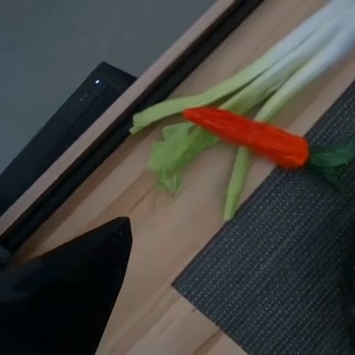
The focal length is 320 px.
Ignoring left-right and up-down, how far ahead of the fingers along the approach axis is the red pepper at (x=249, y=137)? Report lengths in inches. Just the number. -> 9.3
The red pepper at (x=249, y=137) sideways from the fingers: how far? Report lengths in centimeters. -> right: 2.0
